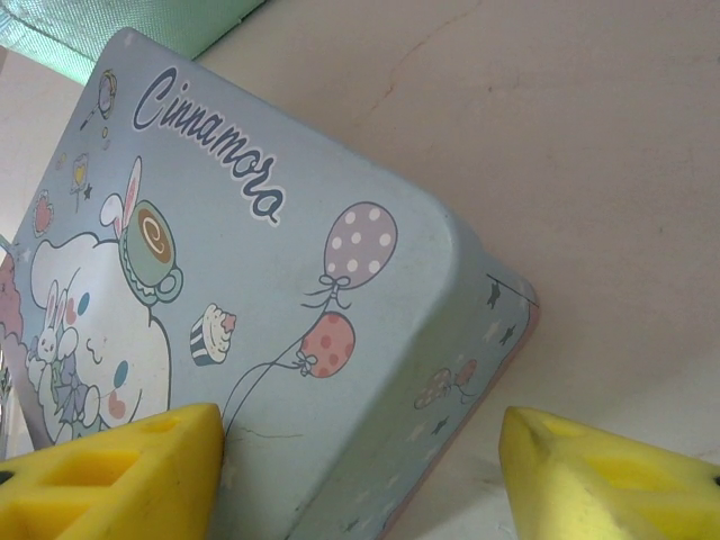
What's the distance to the light blue cartoon box @ (x=281, y=281) from the camera position?
8.9 centimetres
Give me the range from the camera to the spot at (x=235, y=298).
9.6 centimetres
So which is further, the spot at (x=629, y=304) or the spot at (x=288, y=46)?
The spot at (x=288, y=46)
Where along the depth axis is the spot at (x=632, y=404), counting from the camera?
11.6 centimetres
